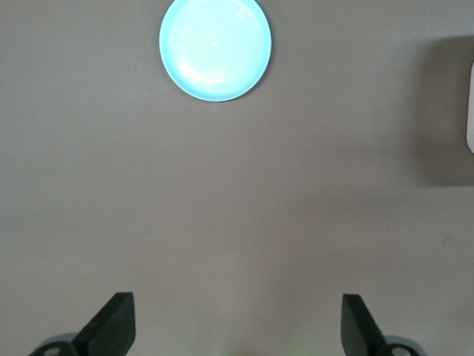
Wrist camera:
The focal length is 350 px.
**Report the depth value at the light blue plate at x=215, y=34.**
Approximately 58.7 centimeters.

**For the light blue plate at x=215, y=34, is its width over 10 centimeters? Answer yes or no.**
yes

